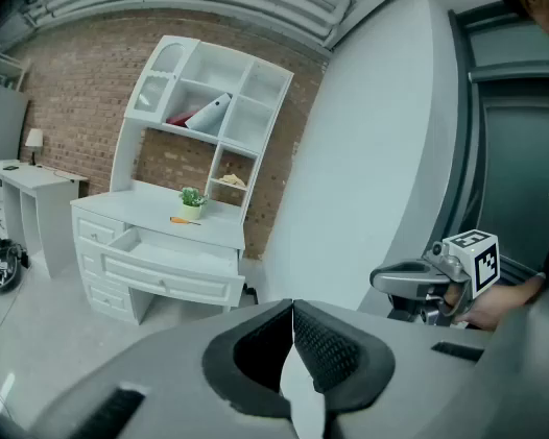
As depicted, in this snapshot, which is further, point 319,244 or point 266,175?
point 266,175

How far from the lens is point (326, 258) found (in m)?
0.627

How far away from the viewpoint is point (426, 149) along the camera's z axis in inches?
11.93

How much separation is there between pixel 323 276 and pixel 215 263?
1.751 ft

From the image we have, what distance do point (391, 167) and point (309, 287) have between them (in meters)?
0.594

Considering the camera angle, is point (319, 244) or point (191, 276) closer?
point (191, 276)

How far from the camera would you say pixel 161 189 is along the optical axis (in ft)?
3.727

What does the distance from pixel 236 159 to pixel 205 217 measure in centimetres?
56.8

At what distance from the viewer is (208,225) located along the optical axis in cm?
91.2

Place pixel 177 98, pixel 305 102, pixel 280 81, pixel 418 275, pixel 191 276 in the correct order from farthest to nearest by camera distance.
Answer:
1. pixel 305 102
2. pixel 280 81
3. pixel 177 98
4. pixel 191 276
5. pixel 418 275

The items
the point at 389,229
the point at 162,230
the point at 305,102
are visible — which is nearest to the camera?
the point at 389,229

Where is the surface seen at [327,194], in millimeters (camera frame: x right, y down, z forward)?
(256, -124, 740)

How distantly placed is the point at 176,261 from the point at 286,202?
2.947 feet

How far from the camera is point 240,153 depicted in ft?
3.792

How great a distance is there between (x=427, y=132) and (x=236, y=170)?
1266 millimetres

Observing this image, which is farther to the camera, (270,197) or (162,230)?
(270,197)

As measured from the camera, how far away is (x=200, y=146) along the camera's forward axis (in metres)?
1.187

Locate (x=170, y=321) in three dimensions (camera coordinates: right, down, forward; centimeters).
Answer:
(-72.0, 68.2, 87.2)

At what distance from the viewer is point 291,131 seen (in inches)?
51.39

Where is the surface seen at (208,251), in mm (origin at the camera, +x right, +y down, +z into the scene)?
(-351, 169, 804)

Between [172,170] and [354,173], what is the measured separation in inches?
52.45

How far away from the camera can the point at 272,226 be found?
1506 mm

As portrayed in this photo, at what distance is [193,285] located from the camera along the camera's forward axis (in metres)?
0.533
